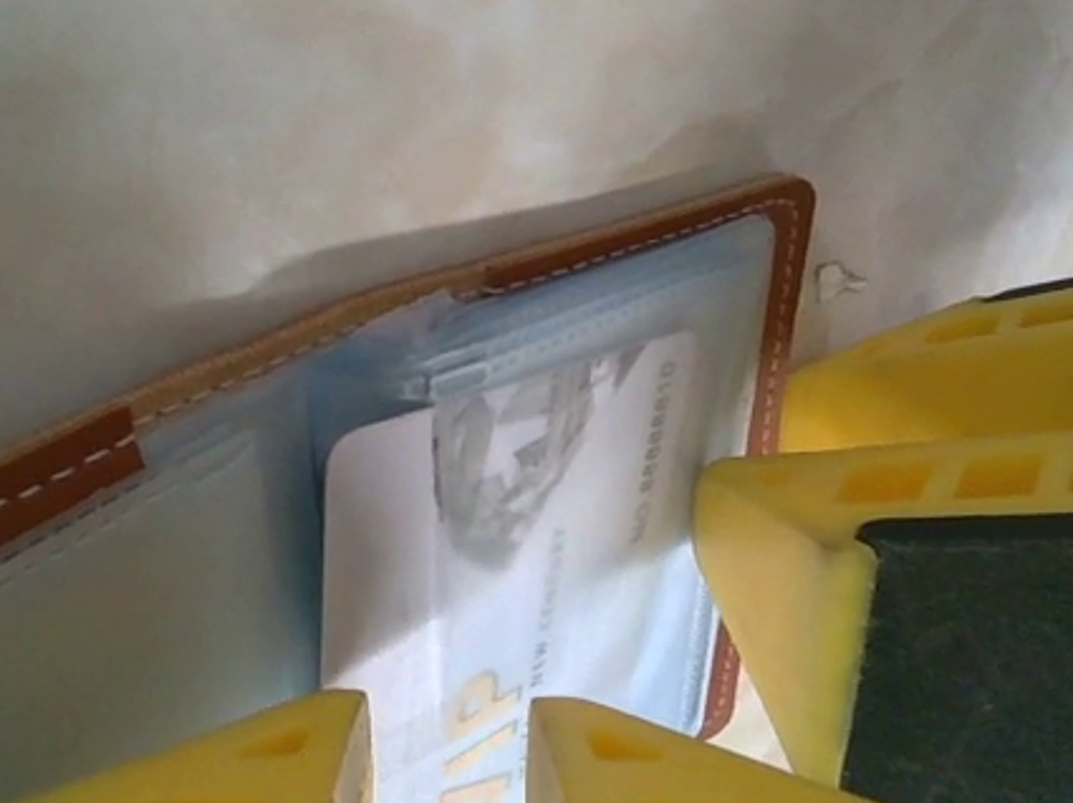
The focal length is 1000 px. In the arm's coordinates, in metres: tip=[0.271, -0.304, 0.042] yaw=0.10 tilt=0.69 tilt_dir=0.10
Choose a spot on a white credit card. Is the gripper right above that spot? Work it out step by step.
White credit card: pixel (511, 523)
Going straight down, the gripper lands at: (366, 661)
Offset right in the image ≈ 0.019 m
Offset up in the image ≈ 0.009 m
Image right, in the arm's axes = (cos(yaw), sin(yaw)) = (cos(0.10), sin(0.10)) = (0.995, 0.100)
Image up, in the arm's axes = (-sin(yaw), cos(yaw)) = (-0.100, 0.995)
Move = offset right × image right + offset up × image up = 0.019 × (0.995, 0.100) + 0.009 × (-0.100, 0.995) = (0.018, 0.011) m
Target = tip + move = (0.271, -0.304) + (0.018, 0.011) = (0.289, -0.293) m
Length of the move = √(0.018² + 0.011²) = 0.021 m
Lined up (within 0.02 m)? 0.021 ≥ 0.02, so no
